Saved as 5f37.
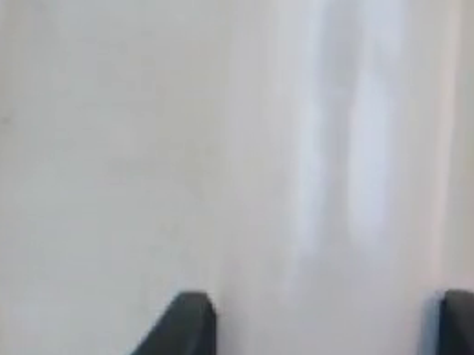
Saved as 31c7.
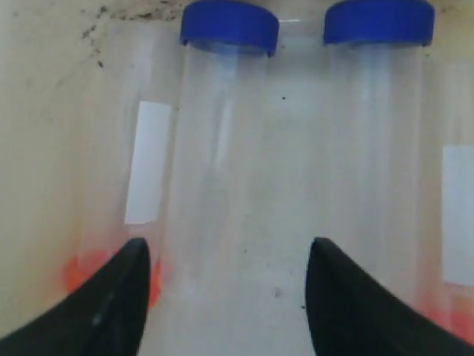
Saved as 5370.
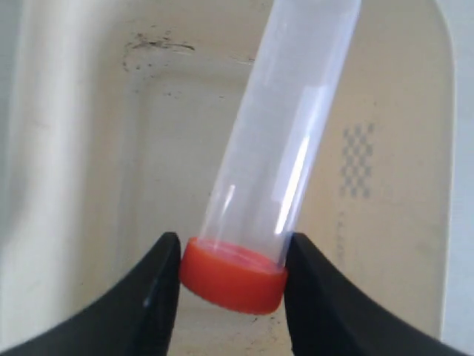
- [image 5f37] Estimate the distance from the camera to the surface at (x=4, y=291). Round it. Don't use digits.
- Seventeen centimetres.
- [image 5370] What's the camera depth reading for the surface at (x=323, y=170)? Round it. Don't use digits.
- Twenty-seven centimetres.
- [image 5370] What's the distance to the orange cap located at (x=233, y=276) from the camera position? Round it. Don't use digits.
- Ten centimetres.
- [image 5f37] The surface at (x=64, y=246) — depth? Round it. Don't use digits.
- Seventeen centimetres.
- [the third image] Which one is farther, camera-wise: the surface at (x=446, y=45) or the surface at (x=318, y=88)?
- The surface at (x=446, y=45).
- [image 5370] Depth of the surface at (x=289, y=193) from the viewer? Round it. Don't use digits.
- Eleven centimetres.
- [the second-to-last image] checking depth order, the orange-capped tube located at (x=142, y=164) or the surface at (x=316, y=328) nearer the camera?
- The surface at (x=316, y=328).
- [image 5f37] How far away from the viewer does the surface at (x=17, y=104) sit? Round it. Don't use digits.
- Sixteen centimetres.
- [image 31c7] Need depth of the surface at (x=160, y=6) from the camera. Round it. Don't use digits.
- Fifteen centimetres.
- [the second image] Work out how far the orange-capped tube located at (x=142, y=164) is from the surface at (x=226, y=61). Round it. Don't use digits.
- Five centimetres.
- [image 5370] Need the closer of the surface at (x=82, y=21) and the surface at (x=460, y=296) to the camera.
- The surface at (x=82, y=21).
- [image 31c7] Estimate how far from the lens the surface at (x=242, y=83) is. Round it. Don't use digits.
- Sixteen centimetres.
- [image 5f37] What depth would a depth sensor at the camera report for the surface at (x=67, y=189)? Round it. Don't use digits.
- Seventeen centimetres.
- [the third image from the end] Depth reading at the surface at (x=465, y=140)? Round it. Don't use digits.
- Sixteen centimetres.
